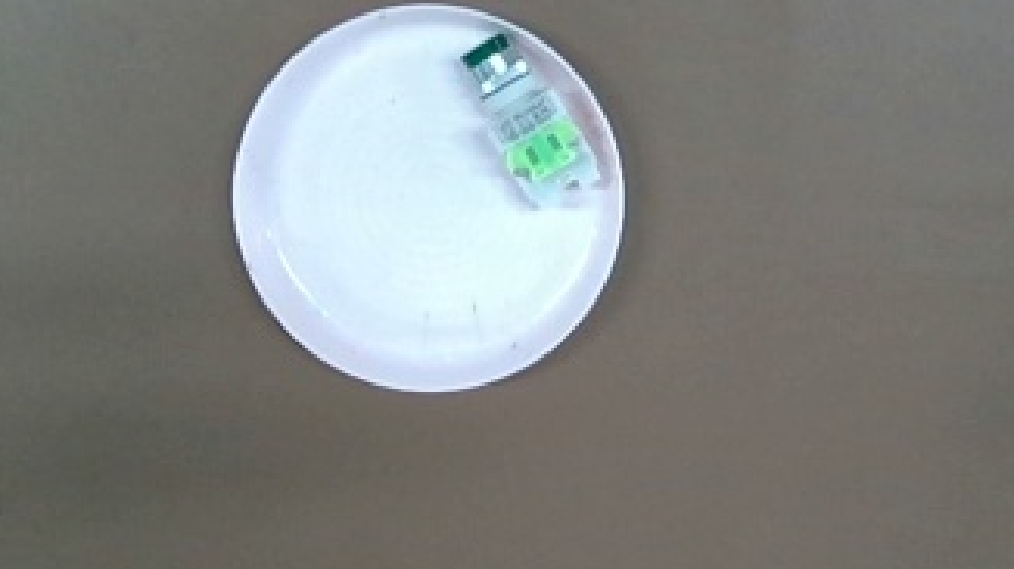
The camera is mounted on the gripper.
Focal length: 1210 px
[INFO] width across the plate at (396, 250): 0.185 metres
[INFO] distance camera to the plate at (396, 250): 0.589 metres
